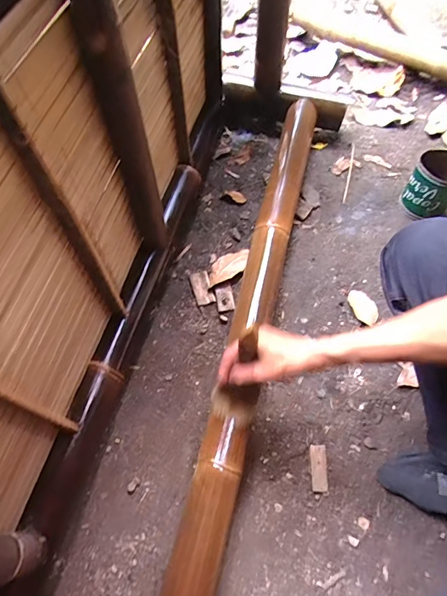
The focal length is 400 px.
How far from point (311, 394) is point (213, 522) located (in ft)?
0.88

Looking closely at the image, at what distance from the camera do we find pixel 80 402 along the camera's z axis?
1.986ft

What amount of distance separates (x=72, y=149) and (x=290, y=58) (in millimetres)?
917

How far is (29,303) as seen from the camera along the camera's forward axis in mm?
455

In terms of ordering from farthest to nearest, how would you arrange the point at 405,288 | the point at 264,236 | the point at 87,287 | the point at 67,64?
the point at 264,236 → the point at 87,287 → the point at 405,288 → the point at 67,64

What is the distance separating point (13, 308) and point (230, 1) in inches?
53.80

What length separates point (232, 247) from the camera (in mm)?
849

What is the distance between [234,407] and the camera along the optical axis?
605 mm

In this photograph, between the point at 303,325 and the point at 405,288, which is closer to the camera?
the point at 405,288

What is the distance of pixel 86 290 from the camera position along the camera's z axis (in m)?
0.57

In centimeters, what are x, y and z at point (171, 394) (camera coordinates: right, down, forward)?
(-9.1, 16.7, 69.1)

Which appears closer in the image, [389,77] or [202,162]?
[202,162]

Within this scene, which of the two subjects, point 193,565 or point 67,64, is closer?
point 67,64

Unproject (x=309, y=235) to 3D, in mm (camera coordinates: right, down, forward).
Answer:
(183, -133, 849)

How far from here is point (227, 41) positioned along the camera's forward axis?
3.790ft

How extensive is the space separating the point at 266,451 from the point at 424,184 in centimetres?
60.0

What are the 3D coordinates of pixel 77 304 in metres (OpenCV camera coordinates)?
(-0.207, 0.009, 0.565)

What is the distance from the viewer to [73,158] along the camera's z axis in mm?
438

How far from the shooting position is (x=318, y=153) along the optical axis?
3.160 feet

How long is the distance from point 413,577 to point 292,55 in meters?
1.22

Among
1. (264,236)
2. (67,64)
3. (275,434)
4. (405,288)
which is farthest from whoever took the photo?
(264,236)

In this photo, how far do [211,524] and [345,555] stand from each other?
21.7 cm

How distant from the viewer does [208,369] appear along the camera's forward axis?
718mm
